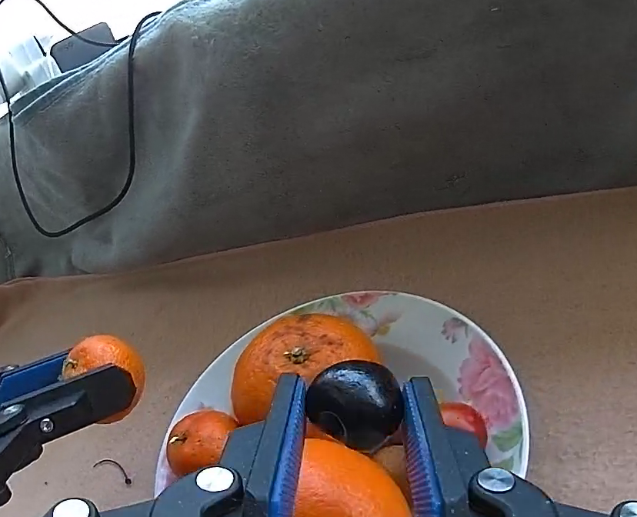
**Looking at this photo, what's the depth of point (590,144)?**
0.242 metres

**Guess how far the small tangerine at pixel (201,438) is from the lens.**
0.200 metres

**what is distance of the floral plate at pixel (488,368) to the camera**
0.194 metres

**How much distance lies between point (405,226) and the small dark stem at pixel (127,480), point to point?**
0.246 metres

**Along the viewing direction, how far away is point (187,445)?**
0.199 metres

